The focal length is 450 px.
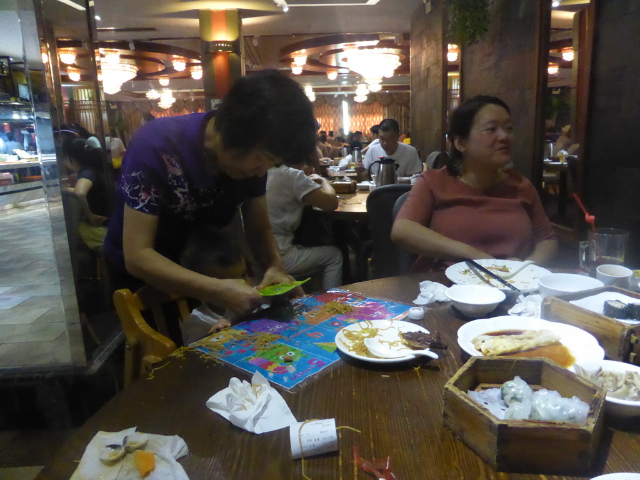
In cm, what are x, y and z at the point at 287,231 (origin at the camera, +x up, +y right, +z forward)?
(6, -22, 305)

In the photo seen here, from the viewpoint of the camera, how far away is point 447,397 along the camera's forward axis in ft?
2.52

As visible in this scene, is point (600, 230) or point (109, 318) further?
point (109, 318)

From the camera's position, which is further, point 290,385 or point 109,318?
point 109,318

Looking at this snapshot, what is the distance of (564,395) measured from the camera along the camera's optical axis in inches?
30.8

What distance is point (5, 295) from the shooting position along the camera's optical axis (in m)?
4.32

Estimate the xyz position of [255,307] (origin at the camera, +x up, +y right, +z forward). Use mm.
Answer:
(-202, -194, 1341)

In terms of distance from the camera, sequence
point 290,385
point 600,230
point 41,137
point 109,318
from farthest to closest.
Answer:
1. point 109,318
2. point 41,137
3. point 600,230
4. point 290,385

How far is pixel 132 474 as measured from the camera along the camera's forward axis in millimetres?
676

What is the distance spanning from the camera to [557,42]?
295cm

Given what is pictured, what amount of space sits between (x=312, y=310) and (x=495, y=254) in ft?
3.30

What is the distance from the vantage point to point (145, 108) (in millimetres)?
18016

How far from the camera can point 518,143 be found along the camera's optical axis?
11.4 ft

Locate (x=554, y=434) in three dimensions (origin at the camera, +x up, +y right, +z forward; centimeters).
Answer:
(-29, 35, 66)

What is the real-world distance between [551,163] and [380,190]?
129cm

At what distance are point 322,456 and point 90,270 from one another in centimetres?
196

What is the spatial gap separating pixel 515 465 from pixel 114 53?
8.91 m

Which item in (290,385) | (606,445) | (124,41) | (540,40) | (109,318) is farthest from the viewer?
(124,41)

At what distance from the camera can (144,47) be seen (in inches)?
317

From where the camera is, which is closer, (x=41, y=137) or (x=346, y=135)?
(x=41, y=137)

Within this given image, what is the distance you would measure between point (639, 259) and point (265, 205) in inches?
74.4

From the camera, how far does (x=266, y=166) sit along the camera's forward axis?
1.44 m

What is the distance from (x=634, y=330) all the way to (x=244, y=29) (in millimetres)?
7896
